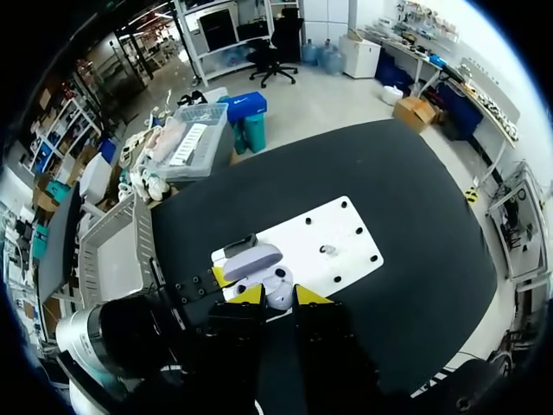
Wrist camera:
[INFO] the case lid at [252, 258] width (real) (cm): 2.0
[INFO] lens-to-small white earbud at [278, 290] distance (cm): 11.4
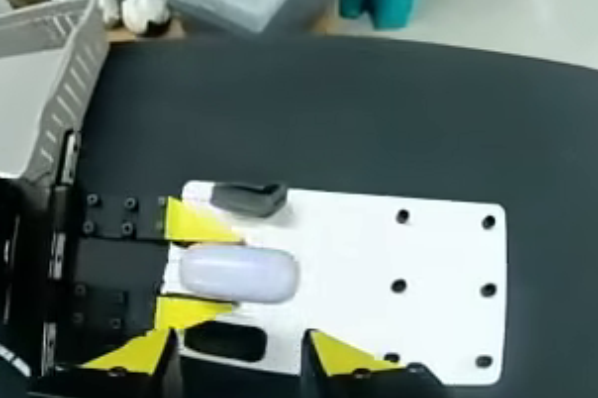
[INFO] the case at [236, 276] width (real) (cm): 2.2
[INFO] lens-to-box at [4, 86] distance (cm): 53.1
